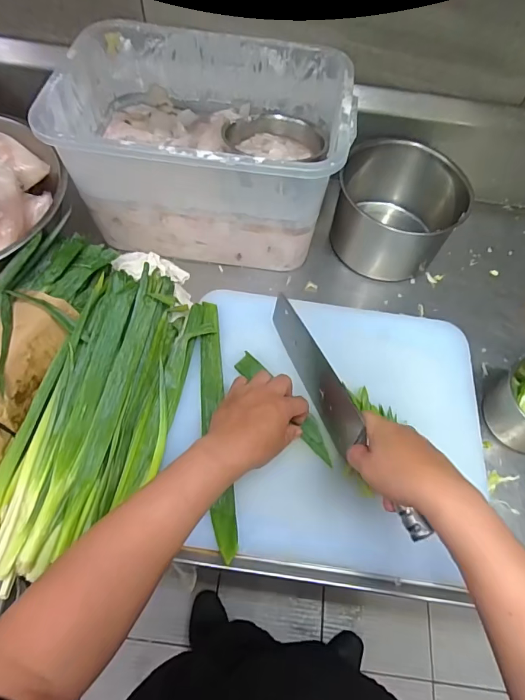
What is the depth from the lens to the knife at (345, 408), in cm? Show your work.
Edge pixels: (274, 307), (415, 541)
Actual span parallel to the image plane ≈ 32.2 cm
Span in pixels = √((415 − 274)² + (541 − 307)²) = 273 px
Focal length ≈ 410 px
Distance from the camera = focal length × actual span / span in pixels = 410 × 32.2 / 273 = 48.4 cm
